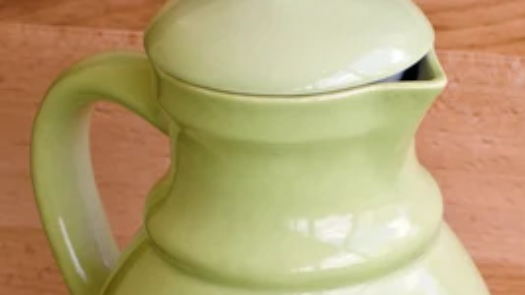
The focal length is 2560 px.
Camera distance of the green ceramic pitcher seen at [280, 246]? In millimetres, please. 823 mm
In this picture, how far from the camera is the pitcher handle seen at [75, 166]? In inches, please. 35.4 in
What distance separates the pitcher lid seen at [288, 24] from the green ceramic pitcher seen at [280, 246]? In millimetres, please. 72 mm
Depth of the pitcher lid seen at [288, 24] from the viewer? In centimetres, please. 80.0 cm
